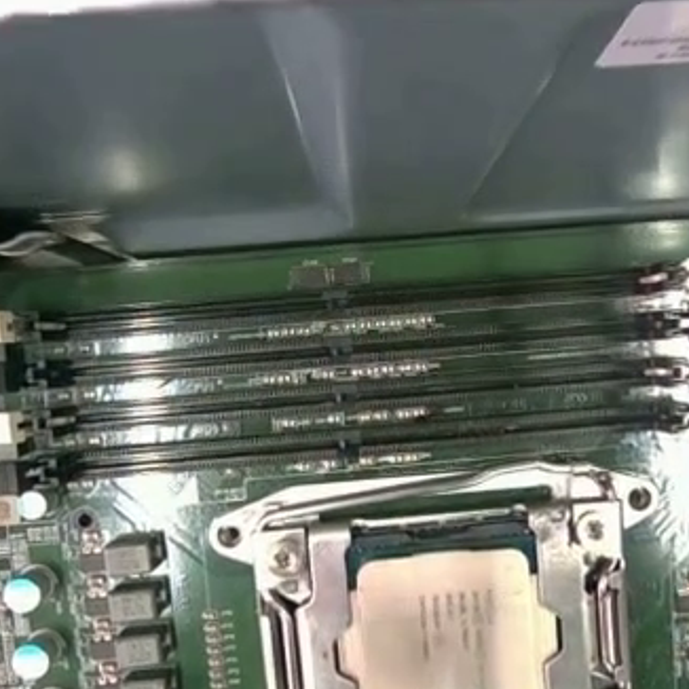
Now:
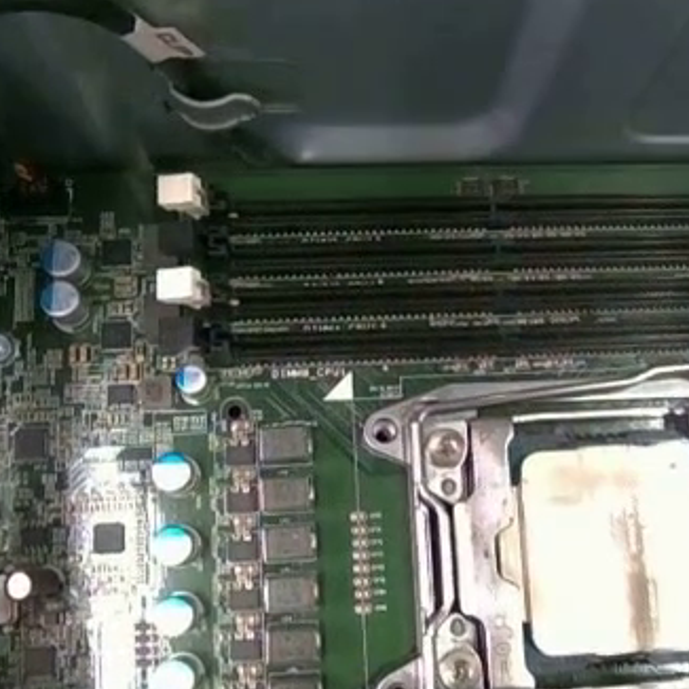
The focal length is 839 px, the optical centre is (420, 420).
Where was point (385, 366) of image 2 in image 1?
[229, 469]
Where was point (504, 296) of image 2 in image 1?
[344, 395]
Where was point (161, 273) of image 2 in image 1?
out of view
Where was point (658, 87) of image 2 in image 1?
[484, 198]
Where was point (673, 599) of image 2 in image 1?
out of view
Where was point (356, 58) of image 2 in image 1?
[141, 201]
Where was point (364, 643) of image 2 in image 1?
out of view
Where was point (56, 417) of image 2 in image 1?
out of view
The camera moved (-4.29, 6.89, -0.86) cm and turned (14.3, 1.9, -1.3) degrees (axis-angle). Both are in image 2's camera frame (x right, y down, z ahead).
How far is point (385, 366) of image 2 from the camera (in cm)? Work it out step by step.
Match in image 1: (229, 469)
Lens distortion: small
Corrected for the turn = (229, 469) rotated by (-14.3, -1.9, 1.3) degrees = (186, 683)
Shift in y = 683 - 366 = 317 px
Pixels from centre = 683 - 420 = 263 px
Depth = (focal length × move down - pixels from centre × move ahead) / shift = (839 × 6.89 - 263 × (-0.86)) / 317 = (5780.71 - (-226.18)) / 317 = 6006.89 / 317 = 18.9 cm
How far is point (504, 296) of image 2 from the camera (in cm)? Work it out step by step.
Match in image 1: (344, 395)
Lens distortion: small
Corrected for the turn = (344, 395) rotated by (-14.3, -1.9, 1.3) degrees = (312, 606)
Shift in y = 606 - 296 = 310 px
Pixels from centre = 606 - 420 = 186 px
Depth = (focal length × move down - pixels from centre × move ahead) / shift = (839 × 6.89 - 186 × (-0.86)) / 310 = (5780.71 - (-159.96)) / 310 = 5940.67 / 310 = 19.2 cm
